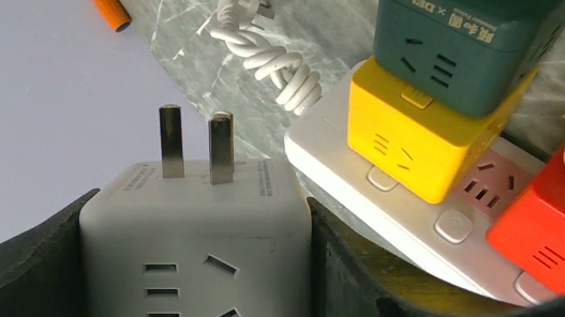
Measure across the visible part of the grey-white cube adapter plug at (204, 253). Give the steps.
True size ≈ 5.4 cm
Edges: (83, 253), (310, 253)
Size in the image = 310 - 83 = 227 px
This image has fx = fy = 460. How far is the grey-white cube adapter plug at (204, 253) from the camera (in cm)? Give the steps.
Depth = focal length × true size / size in the image = 460 × 5.4 / 227 = 10.9 cm
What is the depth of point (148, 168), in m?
0.142
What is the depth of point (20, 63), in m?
0.569
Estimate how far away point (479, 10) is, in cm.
14.8
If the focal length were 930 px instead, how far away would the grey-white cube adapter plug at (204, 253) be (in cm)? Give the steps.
Depth = focal length × true size / size in the image = 930 × 5.4 / 227 = 22.1 cm
